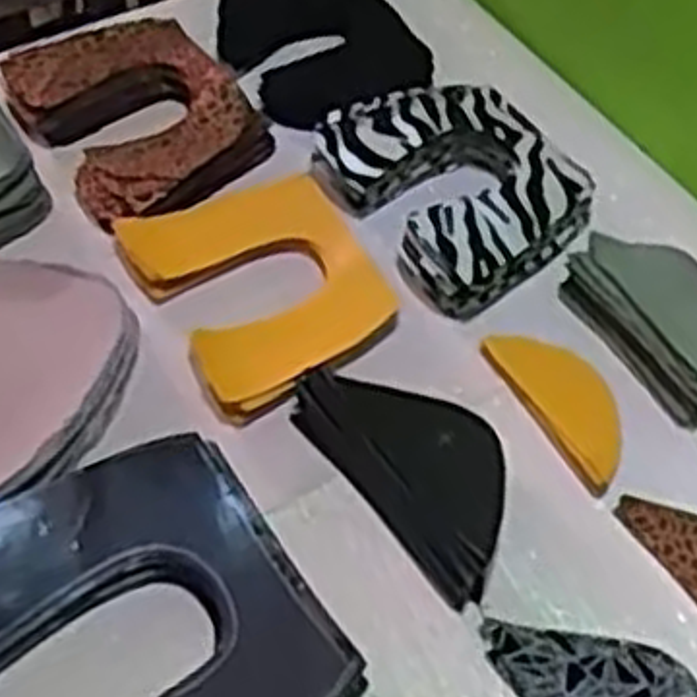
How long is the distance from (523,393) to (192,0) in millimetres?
416

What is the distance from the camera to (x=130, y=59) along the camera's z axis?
89.1 cm

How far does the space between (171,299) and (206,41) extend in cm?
23.6

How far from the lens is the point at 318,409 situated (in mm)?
727

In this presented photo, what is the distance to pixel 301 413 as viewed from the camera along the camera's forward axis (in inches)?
28.94

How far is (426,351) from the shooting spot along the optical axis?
79.5 cm

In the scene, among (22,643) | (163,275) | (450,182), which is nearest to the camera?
(22,643)

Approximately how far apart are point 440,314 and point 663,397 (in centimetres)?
14.0

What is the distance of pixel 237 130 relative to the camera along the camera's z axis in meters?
0.86

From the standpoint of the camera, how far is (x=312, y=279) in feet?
2.68

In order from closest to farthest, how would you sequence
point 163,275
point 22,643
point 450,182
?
point 22,643, point 163,275, point 450,182

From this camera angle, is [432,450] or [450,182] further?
[450,182]

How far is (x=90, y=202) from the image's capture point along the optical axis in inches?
32.31

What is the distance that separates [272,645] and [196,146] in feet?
1.17

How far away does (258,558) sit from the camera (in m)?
0.65

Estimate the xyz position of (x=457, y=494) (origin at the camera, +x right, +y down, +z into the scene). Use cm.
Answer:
(5.7, 7.5, 68.3)

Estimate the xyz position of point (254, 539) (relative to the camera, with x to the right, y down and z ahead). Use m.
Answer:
(-0.046, 0.093, 0.653)

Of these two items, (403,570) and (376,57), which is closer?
(403,570)

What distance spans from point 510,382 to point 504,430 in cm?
4.1

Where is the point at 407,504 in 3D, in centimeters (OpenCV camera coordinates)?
(3.1, 8.0, 68.9)

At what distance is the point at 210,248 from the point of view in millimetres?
794

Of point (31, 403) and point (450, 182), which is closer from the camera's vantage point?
point (31, 403)

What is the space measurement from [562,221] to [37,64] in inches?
14.57
